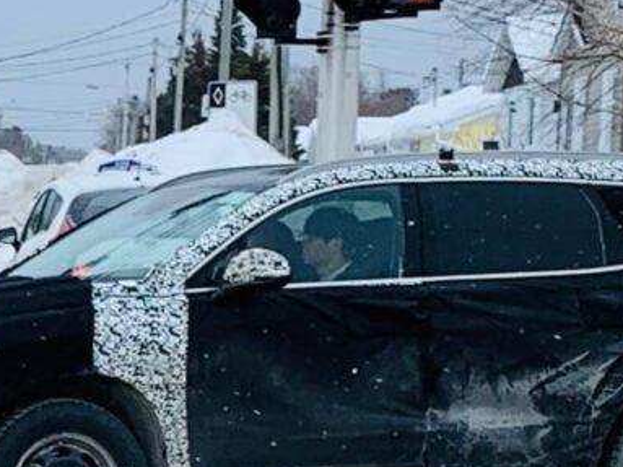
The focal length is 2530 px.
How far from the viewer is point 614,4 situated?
42.9m

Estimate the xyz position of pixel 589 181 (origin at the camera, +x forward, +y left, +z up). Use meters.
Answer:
(10.92, -1.20, 0.22)

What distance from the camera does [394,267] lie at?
10.5 metres

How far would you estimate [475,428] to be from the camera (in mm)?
10413

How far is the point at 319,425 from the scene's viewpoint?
10211 millimetres

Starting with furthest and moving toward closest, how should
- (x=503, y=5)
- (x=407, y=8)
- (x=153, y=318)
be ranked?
1. (x=503, y=5)
2. (x=407, y=8)
3. (x=153, y=318)

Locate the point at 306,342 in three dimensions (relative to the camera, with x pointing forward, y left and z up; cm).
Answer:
(1024, 2, -44)

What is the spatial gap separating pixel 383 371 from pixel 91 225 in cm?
170

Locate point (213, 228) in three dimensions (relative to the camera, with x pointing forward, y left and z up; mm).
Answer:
(10322, 398, 20)

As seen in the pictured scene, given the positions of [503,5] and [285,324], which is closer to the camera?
[285,324]

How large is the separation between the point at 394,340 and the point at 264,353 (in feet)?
1.85

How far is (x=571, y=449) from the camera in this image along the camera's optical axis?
1056 centimetres

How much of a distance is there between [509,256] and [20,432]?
226cm

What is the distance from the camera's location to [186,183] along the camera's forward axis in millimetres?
11291

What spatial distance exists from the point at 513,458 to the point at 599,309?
2.42ft

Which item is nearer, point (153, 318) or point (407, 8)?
point (153, 318)

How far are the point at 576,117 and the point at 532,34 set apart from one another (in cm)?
366

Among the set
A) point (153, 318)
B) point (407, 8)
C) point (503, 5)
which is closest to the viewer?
point (153, 318)

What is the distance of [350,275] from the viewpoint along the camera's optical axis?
1041 cm

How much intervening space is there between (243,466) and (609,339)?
5.57 ft

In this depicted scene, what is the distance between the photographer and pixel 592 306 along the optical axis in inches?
419

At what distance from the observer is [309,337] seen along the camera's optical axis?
33.6 feet

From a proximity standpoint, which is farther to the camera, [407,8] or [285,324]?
[407,8]
